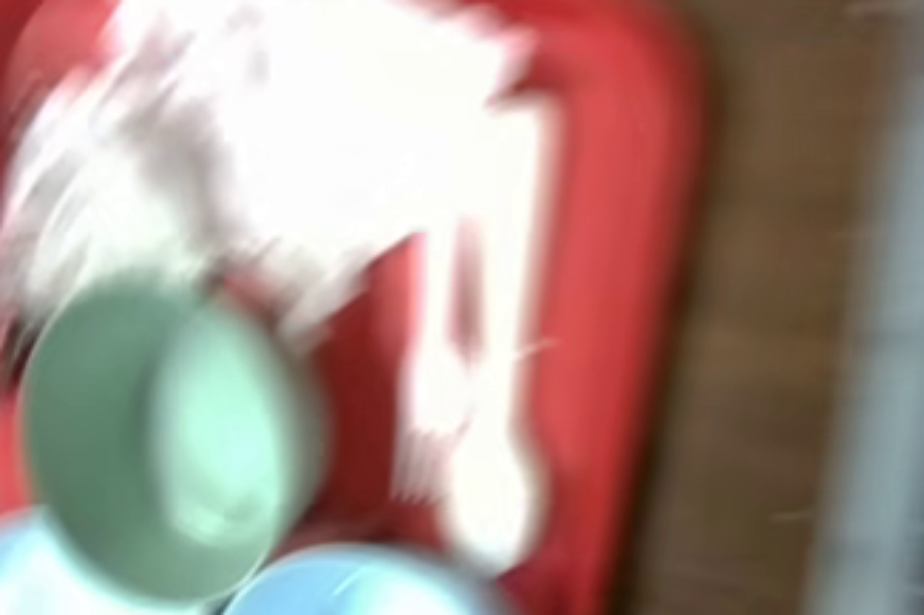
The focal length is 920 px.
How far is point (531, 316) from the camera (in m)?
0.304
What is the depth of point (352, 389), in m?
0.334
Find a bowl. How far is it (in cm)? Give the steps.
Location: (171, 406)
Opposite edges: (53, 320), (275, 543)
Apparent span = √((275 - 53)² + (543 - 320)²) = 315 px
Real span ≈ 11.6 cm
Depth = focal length × real span / apparent span = 920 × 11.6 / 315 = 33.9 cm
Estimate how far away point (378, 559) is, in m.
0.312
